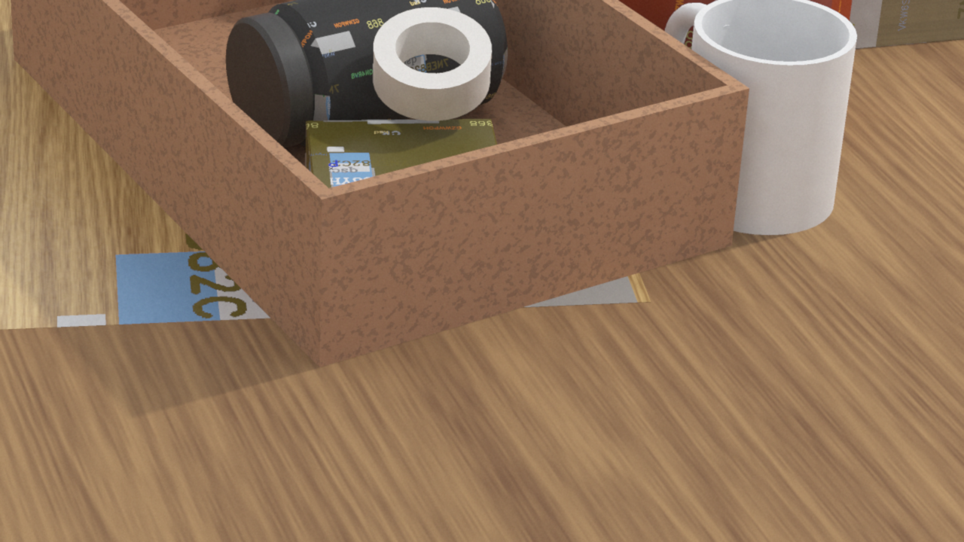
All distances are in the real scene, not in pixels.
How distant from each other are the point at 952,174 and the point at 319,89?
0.948 feet

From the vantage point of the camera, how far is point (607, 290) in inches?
40.09

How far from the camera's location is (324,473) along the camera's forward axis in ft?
2.953

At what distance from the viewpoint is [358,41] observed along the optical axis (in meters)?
1.075

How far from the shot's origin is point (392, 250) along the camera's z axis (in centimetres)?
95.1

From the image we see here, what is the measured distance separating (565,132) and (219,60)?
0.259 metres

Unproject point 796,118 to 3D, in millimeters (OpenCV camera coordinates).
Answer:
(132, -64, 1035)

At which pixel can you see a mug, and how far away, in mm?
(780, 102), 1030 mm

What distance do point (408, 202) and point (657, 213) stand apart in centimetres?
12.6

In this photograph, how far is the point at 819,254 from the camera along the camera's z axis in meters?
1.051

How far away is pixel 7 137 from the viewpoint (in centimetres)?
110.7

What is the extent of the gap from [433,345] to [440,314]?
0.044 ft

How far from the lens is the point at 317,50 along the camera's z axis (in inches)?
41.98

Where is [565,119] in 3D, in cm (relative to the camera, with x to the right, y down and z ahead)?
(3.8, -6.9, 113.3)

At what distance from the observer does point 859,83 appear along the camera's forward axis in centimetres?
119.2

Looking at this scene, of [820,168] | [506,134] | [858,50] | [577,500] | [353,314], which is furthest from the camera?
[858,50]

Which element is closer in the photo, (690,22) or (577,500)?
(577,500)

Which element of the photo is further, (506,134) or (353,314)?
(506,134)
